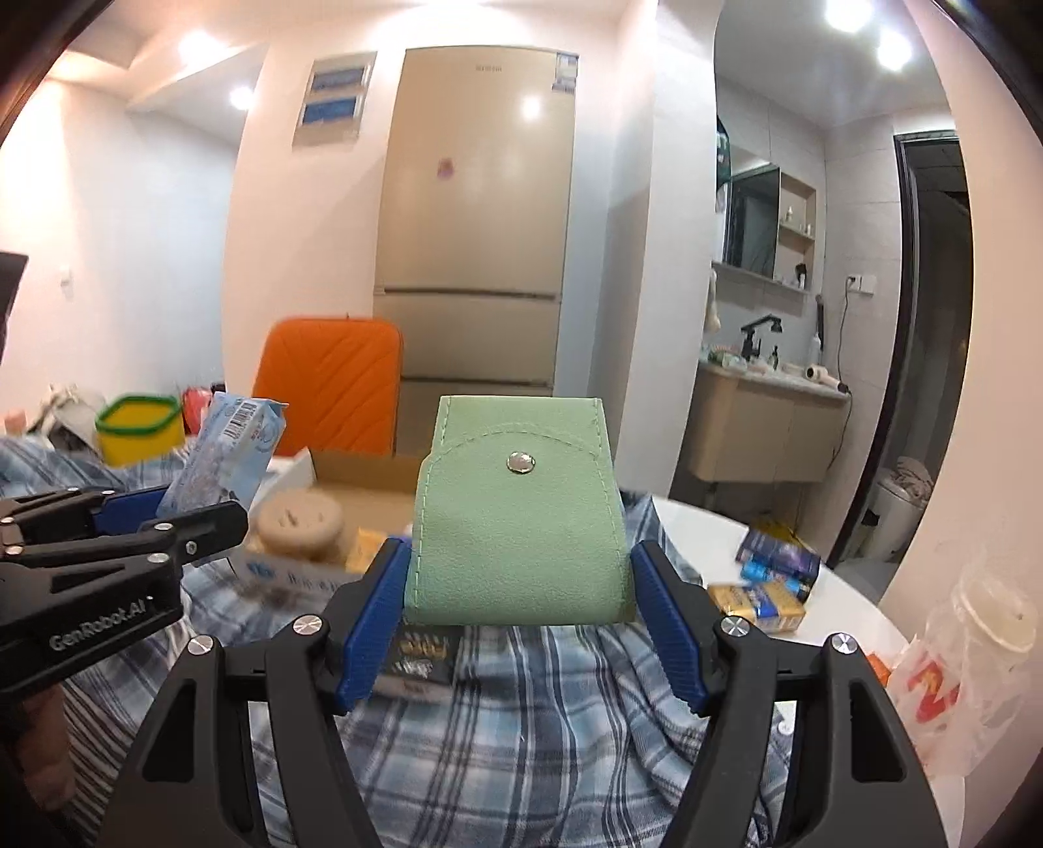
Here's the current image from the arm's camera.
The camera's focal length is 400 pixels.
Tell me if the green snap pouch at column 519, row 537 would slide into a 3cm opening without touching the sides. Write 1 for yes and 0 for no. 0
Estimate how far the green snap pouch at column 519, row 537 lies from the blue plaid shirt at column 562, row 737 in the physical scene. 15.5cm
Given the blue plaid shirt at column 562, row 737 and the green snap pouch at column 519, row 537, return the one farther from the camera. the blue plaid shirt
